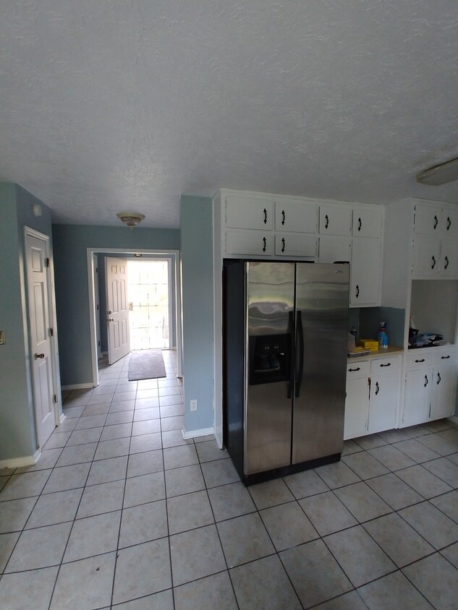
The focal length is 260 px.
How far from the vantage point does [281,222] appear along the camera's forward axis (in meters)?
2.48

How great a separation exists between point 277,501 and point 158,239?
3527mm

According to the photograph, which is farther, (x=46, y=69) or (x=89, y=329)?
(x=89, y=329)

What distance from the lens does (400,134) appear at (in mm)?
1424

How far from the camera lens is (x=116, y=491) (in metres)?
2.04

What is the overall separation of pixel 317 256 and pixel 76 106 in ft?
7.12

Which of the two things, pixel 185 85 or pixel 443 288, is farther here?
pixel 443 288

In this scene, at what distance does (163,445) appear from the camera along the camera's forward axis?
2604 mm

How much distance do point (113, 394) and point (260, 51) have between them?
4.01 m

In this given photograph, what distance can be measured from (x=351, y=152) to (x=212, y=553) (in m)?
2.60

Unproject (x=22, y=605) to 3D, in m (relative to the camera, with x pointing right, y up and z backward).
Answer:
(-1.04, -1.51, -1.31)

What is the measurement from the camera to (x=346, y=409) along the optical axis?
8.30ft

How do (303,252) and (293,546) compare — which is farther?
(303,252)

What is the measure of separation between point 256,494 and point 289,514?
11.0 inches

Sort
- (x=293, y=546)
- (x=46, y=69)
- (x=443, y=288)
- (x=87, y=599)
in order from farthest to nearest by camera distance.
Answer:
(x=443, y=288) > (x=293, y=546) > (x=87, y=599) > (x=46, y=69)

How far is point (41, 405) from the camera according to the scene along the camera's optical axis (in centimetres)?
260

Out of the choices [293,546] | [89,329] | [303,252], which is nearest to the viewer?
[293,546]

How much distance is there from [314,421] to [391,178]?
6.78 feet

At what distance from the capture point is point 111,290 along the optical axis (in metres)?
5.05

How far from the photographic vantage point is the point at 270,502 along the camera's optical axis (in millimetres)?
1935

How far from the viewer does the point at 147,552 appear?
158 centimetres

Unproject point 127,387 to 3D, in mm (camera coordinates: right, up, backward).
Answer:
(-1551, -1268, -4004)

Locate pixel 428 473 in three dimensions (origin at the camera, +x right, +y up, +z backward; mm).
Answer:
(1700, -1432, -2227)
